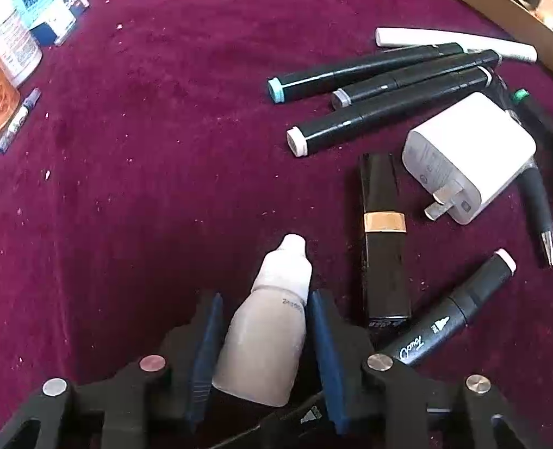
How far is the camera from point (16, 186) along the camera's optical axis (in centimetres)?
17.7

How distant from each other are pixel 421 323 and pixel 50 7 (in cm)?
45.9

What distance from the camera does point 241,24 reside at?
23.8 centimetres

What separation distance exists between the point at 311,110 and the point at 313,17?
12.0 cm

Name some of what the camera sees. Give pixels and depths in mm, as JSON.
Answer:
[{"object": "table", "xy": [151, 158], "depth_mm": 173}, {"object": "white dropper bottle", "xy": [267, 334], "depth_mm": 102}]

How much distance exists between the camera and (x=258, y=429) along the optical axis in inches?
3.75

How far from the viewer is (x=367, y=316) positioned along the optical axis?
0.113 meters

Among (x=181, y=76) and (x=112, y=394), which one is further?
(x=181, y=76)

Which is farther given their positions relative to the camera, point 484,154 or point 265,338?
point 484,154

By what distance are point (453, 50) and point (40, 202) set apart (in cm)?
28.6

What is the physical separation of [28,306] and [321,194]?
0.160 meters

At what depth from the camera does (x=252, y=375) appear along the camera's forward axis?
0.310 feet

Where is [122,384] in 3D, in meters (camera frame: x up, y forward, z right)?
(-0.038, 0.067, -0.036)

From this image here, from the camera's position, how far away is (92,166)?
17.6 centimetres

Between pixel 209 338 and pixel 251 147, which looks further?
pixel 251 147

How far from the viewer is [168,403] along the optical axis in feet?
0.224

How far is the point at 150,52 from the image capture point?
0.757 ft

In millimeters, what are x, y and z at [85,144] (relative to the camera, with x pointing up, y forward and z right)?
(51, 186, -122)
